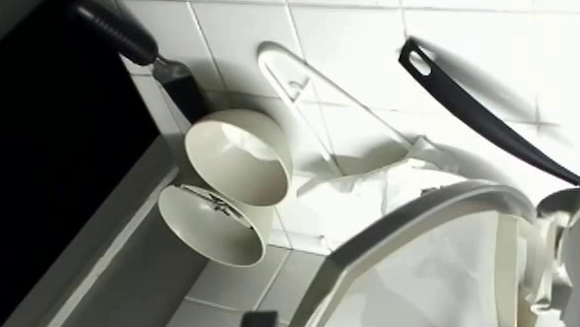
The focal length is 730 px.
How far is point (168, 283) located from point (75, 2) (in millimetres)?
395

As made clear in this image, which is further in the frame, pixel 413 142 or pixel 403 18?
pixel 413 142

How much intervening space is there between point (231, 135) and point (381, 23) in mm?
231

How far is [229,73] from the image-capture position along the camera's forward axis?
0.789 meters

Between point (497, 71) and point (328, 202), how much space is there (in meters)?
0.249

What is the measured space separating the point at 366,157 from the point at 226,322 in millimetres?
288

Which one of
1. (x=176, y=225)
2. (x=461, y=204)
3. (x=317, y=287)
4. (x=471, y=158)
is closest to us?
(x=317, y=287)

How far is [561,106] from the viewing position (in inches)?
24.40

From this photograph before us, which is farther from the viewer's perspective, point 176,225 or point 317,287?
point 176,225

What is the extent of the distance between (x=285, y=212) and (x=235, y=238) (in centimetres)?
7.1

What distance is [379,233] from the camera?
0.689 ft

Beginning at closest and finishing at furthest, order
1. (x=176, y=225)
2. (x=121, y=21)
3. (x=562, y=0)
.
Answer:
(x=562, y=0), (x=121, y=21), (x=176, y=225)

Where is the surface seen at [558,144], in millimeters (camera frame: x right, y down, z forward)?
(240, -17, 649)

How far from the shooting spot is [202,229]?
93.1 centimetres

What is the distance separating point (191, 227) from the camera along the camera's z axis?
3.049 feet

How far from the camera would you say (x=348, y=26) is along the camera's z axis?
67.2 cm

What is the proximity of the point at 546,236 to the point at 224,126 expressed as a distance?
0.531 meters

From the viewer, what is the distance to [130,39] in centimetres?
78.2

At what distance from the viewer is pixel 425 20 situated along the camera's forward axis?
627 mm

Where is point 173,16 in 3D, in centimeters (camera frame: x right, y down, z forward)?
(-11.5, -14.5, 76.8)

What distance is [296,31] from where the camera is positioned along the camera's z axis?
704mm

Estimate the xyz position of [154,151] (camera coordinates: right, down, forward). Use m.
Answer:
(-0.213, -0.016, 1.191)
